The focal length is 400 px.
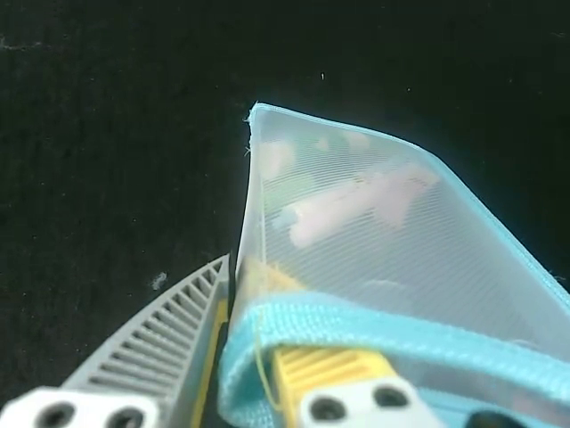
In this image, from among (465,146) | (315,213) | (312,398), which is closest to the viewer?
(312,398)

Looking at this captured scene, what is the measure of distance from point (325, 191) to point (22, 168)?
0.676 feet

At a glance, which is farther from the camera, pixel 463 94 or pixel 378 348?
pixel 463 94

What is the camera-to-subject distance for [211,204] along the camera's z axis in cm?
27.7

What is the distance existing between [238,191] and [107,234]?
9.2 cm

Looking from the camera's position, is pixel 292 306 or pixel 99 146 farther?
pixel 99 146

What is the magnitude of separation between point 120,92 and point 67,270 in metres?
0.128

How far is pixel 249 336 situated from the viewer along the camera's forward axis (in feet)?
0.308

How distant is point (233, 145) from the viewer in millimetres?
285

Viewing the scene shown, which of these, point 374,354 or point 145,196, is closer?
point 374,354

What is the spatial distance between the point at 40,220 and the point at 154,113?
104 mm

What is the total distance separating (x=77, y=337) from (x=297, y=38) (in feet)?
0.838

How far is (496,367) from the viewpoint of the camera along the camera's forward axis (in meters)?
0.097

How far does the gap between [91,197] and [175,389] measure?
0.224 metres

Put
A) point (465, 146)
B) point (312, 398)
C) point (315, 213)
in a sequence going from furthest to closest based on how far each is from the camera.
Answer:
point (465, 146) → point (315, 213) → point (312, 398)

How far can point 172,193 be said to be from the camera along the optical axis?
10.93 inches

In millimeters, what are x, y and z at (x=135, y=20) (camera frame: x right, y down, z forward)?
(-102, -137, 297)

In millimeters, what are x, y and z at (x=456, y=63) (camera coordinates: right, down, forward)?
(135, -108, 302)

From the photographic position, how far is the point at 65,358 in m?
0.256

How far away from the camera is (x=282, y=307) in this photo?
9.5 centimetres

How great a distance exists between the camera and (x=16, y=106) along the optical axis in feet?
0.926

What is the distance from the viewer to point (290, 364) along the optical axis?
86 millimetres

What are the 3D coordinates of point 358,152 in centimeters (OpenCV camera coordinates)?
(5.1, -3.5, 25.0)
